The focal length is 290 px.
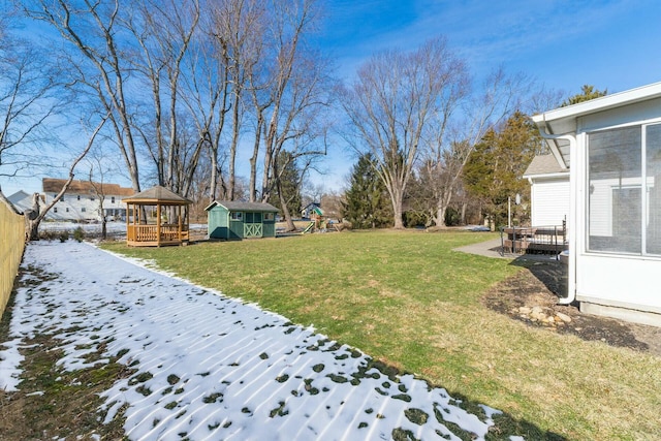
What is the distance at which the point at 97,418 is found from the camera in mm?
2078

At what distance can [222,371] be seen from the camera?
8.83ft

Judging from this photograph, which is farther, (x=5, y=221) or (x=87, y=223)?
(x=87, y=223)

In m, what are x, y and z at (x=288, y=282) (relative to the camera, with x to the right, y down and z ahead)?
(-0.90, 1.33, 6.17)

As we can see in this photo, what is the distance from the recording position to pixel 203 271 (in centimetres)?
764

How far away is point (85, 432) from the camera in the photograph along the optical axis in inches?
76.4

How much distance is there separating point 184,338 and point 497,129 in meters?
30.9

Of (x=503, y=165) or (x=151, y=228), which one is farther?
(x=503, y=165)

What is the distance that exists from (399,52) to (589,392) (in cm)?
2679

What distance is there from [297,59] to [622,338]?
2389 cm

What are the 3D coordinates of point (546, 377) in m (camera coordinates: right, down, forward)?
(1.92, 1.39, 2.54)

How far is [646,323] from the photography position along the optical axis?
3584mm

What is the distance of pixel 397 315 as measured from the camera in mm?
4098

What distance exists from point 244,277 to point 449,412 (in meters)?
5.48

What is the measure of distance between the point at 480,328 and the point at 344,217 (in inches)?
1066

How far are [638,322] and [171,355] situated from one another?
5609 mm

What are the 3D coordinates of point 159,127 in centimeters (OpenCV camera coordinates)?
(-1138, -619, 1908)

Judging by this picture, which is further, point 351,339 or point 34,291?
point 34,291

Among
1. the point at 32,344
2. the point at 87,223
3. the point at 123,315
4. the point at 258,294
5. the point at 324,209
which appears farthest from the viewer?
the point at 324,209

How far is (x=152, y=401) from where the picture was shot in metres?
2.26

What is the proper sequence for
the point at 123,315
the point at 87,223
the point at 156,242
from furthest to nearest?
the point at 87,223
the point at 156,242
the point at 123,315

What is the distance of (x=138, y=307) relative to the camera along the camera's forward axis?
464 cm

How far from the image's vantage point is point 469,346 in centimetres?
315
